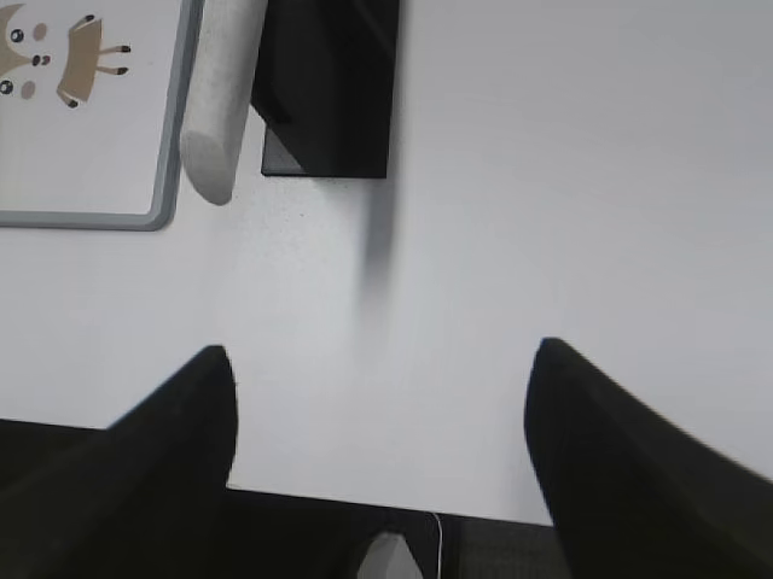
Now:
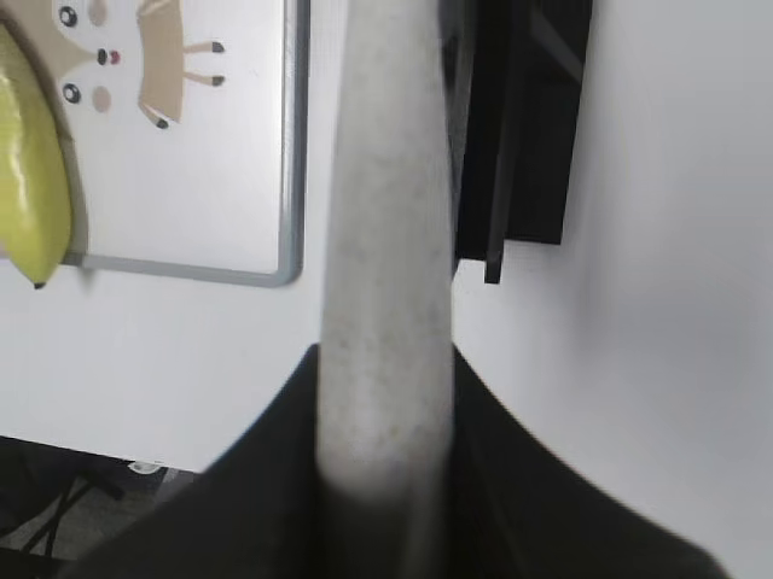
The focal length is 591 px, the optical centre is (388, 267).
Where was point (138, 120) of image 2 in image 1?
[54, 102]
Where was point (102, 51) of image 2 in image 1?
[37, 56]
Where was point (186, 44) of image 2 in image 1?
[102, 48]
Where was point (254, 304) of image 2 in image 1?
[127, 250]
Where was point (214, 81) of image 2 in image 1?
[119, 71]
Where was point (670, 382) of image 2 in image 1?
[483, 292]
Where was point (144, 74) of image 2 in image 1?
[66, 70]
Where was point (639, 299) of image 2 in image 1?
[450, 221]
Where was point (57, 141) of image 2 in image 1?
out of view
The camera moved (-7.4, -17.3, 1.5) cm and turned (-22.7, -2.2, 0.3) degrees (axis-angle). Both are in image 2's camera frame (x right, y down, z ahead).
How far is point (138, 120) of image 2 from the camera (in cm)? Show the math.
Same point in image 1: (54, 102)
Lens distortion: small
With the camera's turn undone = (54, 102) rotated by (22.7, 2.2, -0.3) degrees = (12, -189)
Disparity in y = -189 - 120 = -309 px
Pixels from centre = -189 - 267 = -456 px
Depth = (focal length · move down - pixels from centre · move ahead) / disparity = (591 · (-17.3) - (-456) · 1.5) / (-309) = (-10224.3 - (-684)) / (-309) = -9540.3 / (-309) = 30.9 cm
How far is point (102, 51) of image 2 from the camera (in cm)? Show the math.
Same point in image 1: (37, 56)
Lens distortion: small
With the camera's turn undone = (37, 56) rotated by (22.7, 2.2, -0.3) degrees = (-23, -258)
Disparity in y = -258 - 51 = -309 px
Pixels from centre = -258 - 267 = -525 px
Depth = (focal length · move down - pixels from centre · move ahead) / disparity = (591 · (-17.3) - (-525) · 1.5) / (-309) = (-10224.3 - (-787.5)) / (-309) = -9436.8 / (-309) = 30.5 cm
